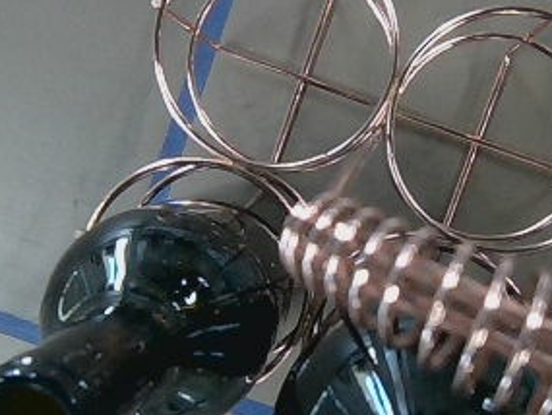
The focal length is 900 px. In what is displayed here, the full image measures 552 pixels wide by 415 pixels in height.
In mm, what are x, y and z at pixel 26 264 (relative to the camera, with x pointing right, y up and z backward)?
(-121, -28, -453)

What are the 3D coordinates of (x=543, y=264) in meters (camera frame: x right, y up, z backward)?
(0.127, -0.027, -0.415)

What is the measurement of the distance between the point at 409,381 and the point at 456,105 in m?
0.25

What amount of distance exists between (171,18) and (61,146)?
0.08 meters

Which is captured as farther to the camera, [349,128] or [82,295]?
[349,128]

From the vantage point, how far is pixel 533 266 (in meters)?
0.42

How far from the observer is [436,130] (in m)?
0.42

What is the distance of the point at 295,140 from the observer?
0.43 meters

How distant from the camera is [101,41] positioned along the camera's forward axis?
0.44 metres

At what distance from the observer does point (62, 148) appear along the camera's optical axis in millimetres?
447

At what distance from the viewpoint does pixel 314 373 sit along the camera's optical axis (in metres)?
0.20

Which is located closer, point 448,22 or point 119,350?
point 119,350

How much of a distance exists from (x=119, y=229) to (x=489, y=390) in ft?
0.45

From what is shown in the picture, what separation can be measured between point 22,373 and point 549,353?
115 millimetres

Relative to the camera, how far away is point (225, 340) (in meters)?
0.27

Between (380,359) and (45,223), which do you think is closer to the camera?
(380,359)

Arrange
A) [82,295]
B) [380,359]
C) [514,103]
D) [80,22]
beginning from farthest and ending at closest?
[80,22] → [514,103] → [82,295] → [380,359]

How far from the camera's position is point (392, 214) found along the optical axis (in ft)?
1.39

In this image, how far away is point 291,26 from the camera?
0.43 meters

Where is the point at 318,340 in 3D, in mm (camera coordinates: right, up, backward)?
(11, -33, -221)

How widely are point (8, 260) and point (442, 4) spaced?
243 millimetres

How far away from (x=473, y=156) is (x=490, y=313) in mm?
316

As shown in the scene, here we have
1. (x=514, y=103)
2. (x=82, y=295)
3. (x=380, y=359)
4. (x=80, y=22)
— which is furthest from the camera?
(x=80, y=22)
